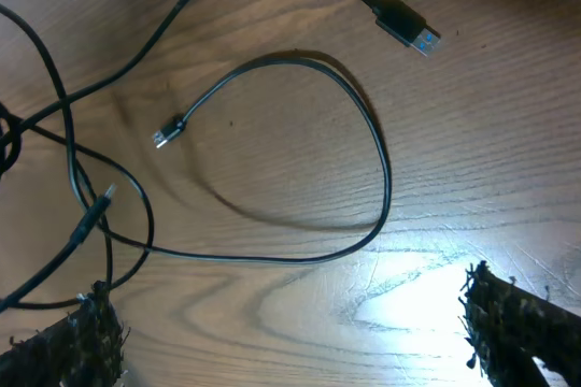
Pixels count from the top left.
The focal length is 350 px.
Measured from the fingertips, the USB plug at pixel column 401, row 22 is 20.0 cm away.
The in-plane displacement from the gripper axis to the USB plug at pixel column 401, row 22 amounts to 7.4 cm right and 7.8 cm up.
